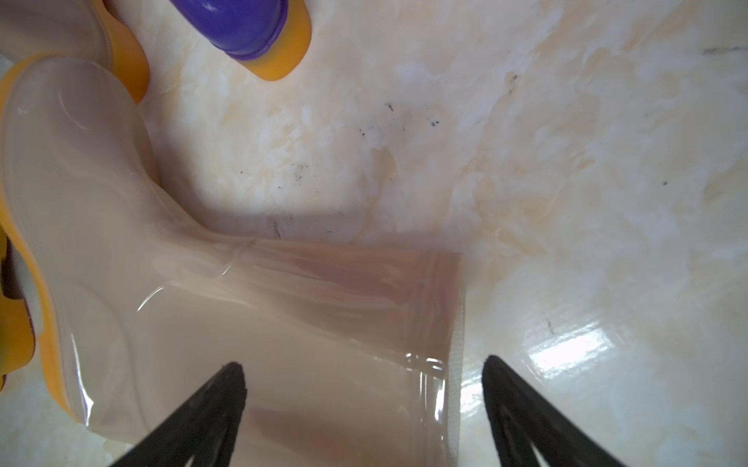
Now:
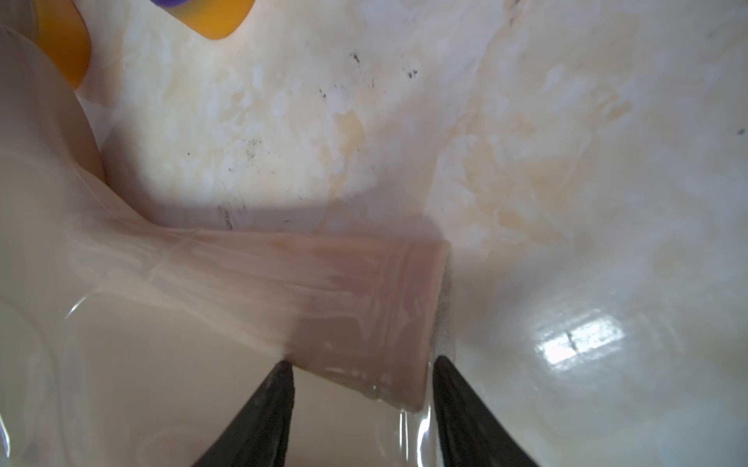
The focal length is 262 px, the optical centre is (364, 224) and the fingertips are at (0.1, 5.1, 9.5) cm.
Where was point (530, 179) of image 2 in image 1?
[523, 208]
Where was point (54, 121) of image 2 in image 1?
[134, 143]
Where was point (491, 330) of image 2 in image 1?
[492, 319]
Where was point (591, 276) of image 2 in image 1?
[566, 280]
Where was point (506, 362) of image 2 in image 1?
[503, 344]
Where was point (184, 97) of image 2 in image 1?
[239, 125]
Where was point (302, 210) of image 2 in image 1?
[342, 223]
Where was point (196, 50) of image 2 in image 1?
[252, 87]
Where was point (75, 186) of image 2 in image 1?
[149, 199]
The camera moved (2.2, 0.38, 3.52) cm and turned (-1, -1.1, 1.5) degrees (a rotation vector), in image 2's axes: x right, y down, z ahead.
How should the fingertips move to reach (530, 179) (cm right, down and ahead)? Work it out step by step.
Match in image 1: (523, 208)
Lens distortion: small, but non-square pixels can throw off triangulation
Depth ≈ 10.3 cm
Right of the camera ≈ 6.6 cm
Down from the camera ≈ -1.6 cm
Offset = (right, down, depth) - fingertips = (6.6, -1.6, 10.3) - (0.1, 5.1, 9.5) = (6.5, -6.7, 0.8) cm
Would the fingertips close on that exact spot? no
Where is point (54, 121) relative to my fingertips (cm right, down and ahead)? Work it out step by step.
Match in image 1: (134, 143)
Lens distortion: small
Without the rotation = (134, 143) rotated by (1, 1.1, -1.5) degrees = (140, 145)
Parallax in x = 140 - 54 = 86 px
Pixels from centre = 140 - 364 = -224 px
Depth = (focal length · move right - pixels from centre · move ahead) / parallax = (262 · 2.2 - (-224) · 3.52) / 86 = (576.4 - (-788.48)) / 86 = 1364.88 / 86 = 15.9 cm
Right of the camera ≈ -18.9 cm
Down from the camera ≈ -5.8 cm
Offset = (right, down, depth) - fingertips = (-18.9, -5.8, 15.9) - (0.1, 5.1, 9.5) = (-19.0, -10.9, 6.4) cm
Would the fingertips close on that exact spot? no
